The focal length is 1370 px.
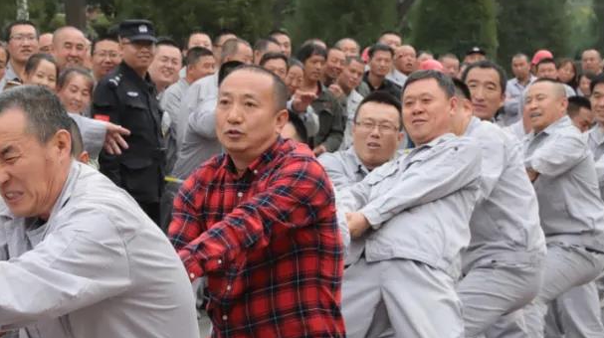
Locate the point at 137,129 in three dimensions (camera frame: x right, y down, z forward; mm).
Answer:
(-1053, -252, 8779)

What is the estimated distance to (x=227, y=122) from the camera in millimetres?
4945

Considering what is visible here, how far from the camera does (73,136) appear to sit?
3974mm

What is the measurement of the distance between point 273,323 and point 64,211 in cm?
138

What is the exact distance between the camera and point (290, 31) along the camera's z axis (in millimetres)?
25323

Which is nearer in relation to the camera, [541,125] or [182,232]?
[182,232]

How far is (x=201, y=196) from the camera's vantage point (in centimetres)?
506

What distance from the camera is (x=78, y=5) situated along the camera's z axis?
16343 millimetres

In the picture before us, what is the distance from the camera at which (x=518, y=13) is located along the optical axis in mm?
35742

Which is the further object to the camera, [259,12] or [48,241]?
[259,12]

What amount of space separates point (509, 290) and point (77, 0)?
34.0 ft

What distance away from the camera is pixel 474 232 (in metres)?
7.24

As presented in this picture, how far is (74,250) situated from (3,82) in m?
5.77

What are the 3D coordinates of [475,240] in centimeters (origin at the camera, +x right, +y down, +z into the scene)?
(90, 37, 723)

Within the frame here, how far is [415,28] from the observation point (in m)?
28.9

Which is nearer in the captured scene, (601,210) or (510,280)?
(510,280)

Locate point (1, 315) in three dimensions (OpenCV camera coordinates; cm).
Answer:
(-74, 36, 336)

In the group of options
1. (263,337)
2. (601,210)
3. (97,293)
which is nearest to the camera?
(97,293)

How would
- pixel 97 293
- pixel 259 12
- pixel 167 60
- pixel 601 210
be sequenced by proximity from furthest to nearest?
pixel 259 12 → pixel 167 60 → pixel 601 210 → pixel 97 293

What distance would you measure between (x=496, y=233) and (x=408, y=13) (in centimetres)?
2355

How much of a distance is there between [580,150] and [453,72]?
743 centimetres

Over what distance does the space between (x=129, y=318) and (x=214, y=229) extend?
970mm

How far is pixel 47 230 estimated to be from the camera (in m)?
3.68
